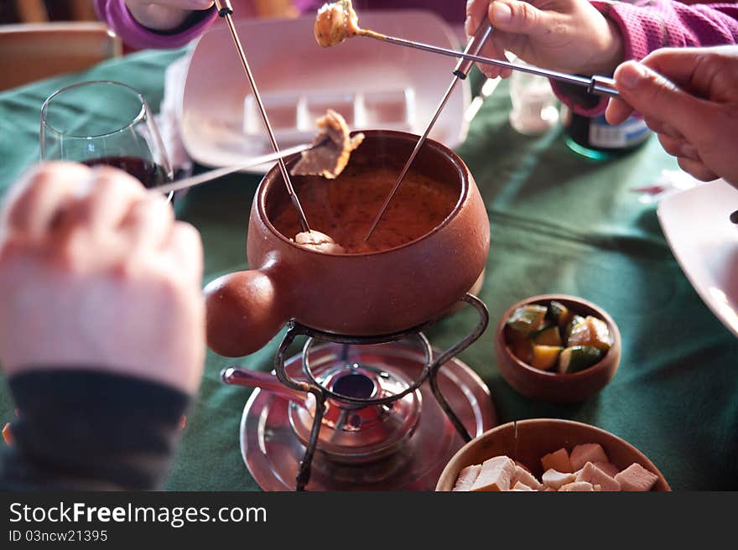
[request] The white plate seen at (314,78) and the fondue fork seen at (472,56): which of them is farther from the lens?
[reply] The white plate
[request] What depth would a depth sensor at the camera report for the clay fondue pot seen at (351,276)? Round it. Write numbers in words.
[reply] Eighty-eight centimetres
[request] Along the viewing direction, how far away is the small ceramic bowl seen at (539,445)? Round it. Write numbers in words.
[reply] Ninety-five centimetres
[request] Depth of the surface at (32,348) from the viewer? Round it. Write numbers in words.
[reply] Seventy centimetres
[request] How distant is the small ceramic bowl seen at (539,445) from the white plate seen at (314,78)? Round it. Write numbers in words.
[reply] Sixty-six centimetres
